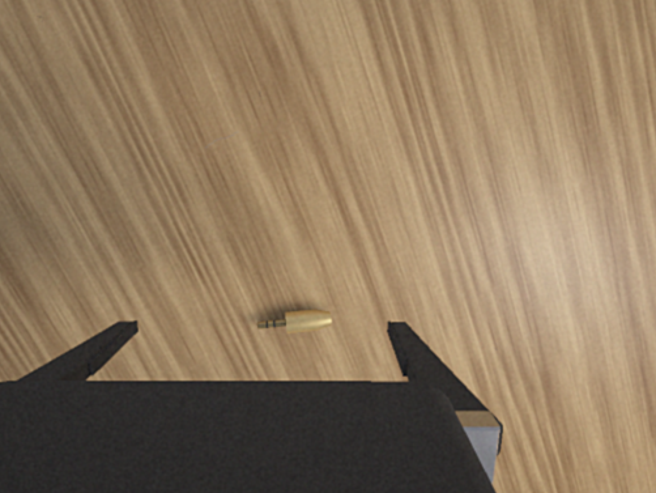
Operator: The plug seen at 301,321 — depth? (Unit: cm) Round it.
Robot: 19
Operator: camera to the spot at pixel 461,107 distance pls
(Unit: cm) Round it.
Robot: 18
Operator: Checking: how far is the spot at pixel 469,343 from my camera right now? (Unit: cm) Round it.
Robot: 21
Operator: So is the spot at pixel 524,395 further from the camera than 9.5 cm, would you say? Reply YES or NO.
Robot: YES
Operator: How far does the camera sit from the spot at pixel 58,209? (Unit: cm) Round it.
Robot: 18
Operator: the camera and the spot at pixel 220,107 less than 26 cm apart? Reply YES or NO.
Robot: YES
